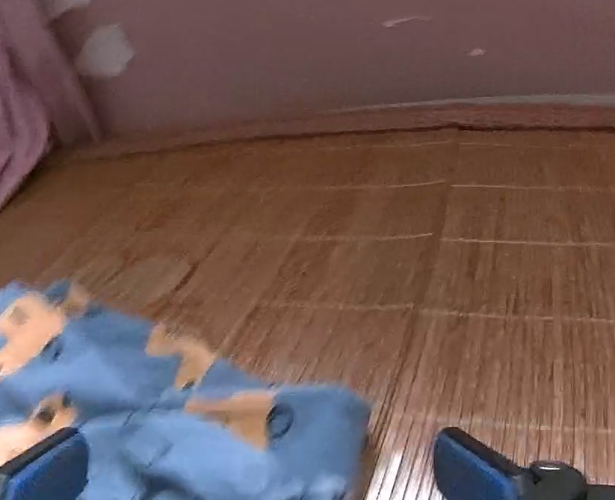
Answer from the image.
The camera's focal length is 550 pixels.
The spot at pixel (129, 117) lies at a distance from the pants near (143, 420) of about 52.7 cm.
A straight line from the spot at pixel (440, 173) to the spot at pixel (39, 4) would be 49.1 cm long.
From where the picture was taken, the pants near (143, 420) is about 17.1 cm away.
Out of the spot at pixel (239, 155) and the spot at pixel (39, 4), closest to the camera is the spot at pixel (239, 155).
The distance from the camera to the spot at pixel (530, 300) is 24.5 cm.
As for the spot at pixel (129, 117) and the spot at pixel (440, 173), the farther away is the spot at pixel (129, 117).
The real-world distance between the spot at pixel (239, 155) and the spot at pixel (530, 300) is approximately 30.2 cm.
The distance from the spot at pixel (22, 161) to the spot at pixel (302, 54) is 32.0 cm.
